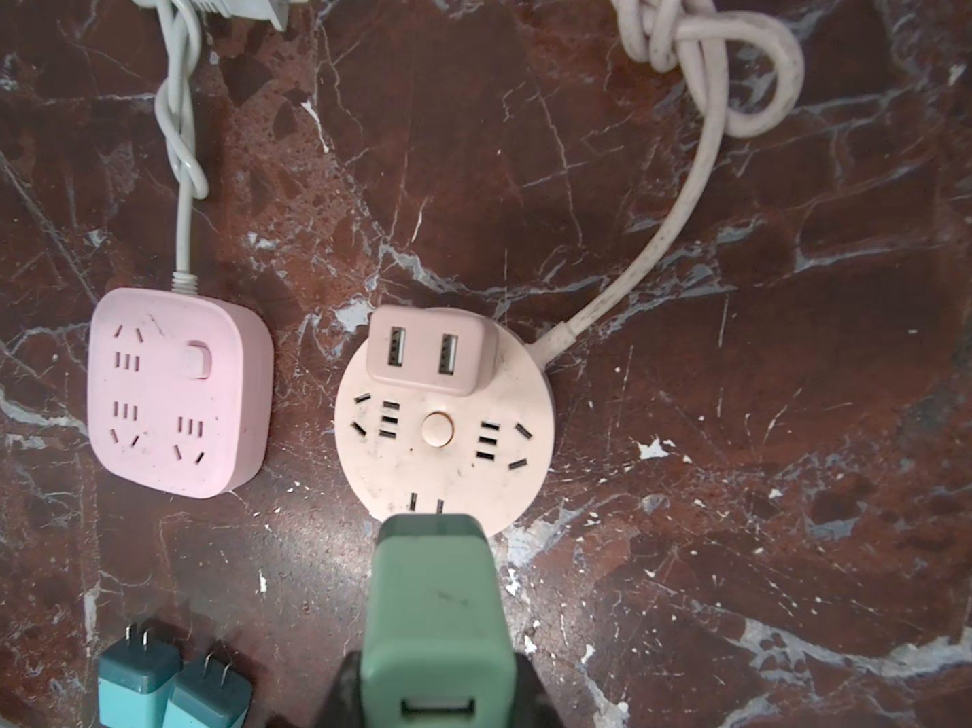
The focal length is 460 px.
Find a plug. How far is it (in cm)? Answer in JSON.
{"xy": [209, 694], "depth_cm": 26.6}
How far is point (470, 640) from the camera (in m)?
0.07
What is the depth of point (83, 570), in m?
0.31
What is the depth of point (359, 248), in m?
0.23
